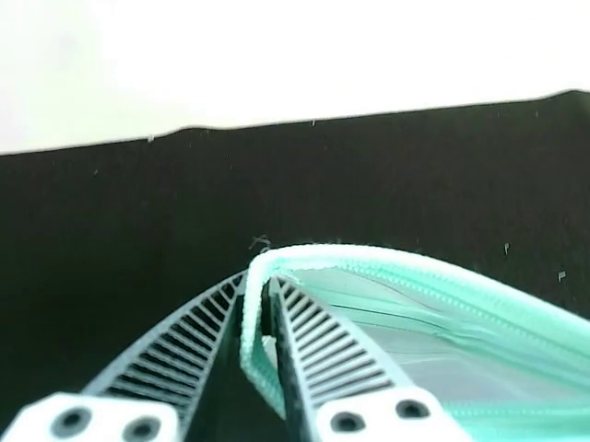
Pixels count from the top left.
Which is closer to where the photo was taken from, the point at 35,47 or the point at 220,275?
The point at 220,275.

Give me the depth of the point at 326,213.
Approx. 36.4 centimeters.

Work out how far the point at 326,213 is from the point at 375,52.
Approx. 18.7 centimeters.

